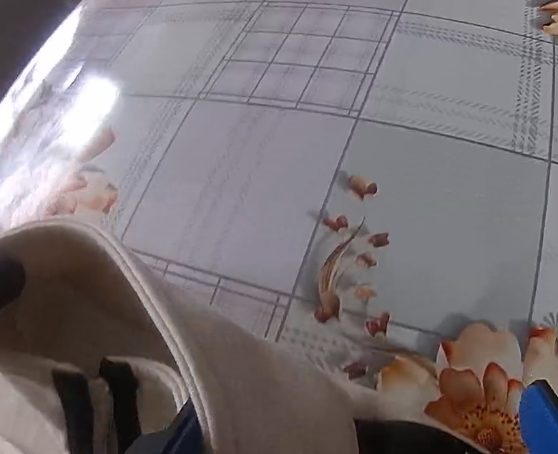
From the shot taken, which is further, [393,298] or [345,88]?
[345,88]

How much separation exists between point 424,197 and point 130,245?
149 millimetres

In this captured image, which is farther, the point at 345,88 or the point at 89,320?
the point at 345,88

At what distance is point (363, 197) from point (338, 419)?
102 mm

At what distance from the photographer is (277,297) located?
0.189 metres

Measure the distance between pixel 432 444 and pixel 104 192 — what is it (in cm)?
21.5

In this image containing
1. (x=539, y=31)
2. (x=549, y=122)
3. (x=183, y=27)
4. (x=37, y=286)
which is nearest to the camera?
(x=37, y=286)

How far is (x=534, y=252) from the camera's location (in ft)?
0.548

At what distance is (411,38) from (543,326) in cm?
18.4

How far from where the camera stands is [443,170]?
0.646 ft

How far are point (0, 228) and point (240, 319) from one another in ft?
0.647

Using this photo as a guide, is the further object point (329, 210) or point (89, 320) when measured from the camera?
point (329, 210)

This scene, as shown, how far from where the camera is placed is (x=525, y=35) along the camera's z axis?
0.227 metres

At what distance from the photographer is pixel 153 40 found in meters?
0.306

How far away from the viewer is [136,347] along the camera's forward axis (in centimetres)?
16.6

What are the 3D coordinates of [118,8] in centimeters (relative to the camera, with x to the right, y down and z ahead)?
(-15.3, -19.8, 34.7)

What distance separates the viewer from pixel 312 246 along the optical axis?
0.196 meters

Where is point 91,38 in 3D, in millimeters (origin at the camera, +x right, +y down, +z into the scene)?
(-168, -164, 334)

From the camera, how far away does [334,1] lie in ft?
0.912

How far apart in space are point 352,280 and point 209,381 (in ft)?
0.325

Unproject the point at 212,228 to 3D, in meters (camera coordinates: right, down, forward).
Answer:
(-0.033, 0.000, 0.214)

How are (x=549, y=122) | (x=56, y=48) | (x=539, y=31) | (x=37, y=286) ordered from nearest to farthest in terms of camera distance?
(x=37, y=286) < (x=549, y=122) < (x=539, y=31) < (x=56, y=48)

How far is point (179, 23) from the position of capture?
1.012 feet
